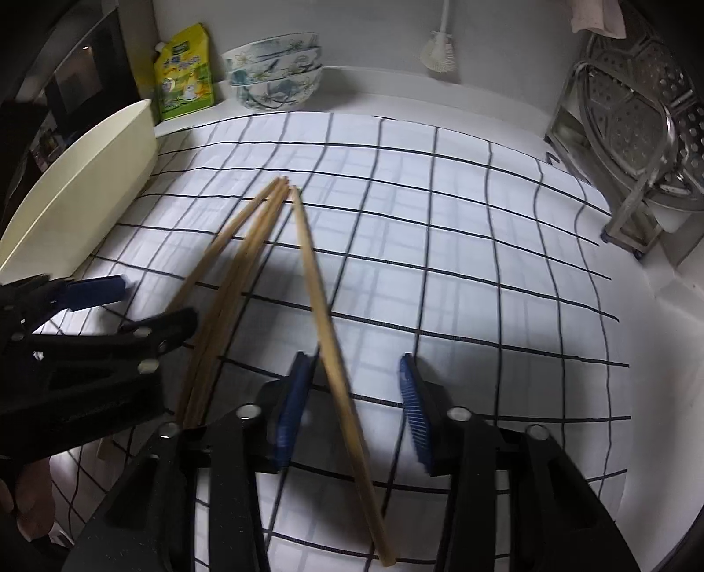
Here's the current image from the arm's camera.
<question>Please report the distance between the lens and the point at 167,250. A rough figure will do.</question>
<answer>Approx. 16 cm.</answer>
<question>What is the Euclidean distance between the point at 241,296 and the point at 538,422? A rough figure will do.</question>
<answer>Approx. 18 cm.</answer>
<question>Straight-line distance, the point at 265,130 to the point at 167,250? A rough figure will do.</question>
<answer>Approx. 15 cm.</answer>
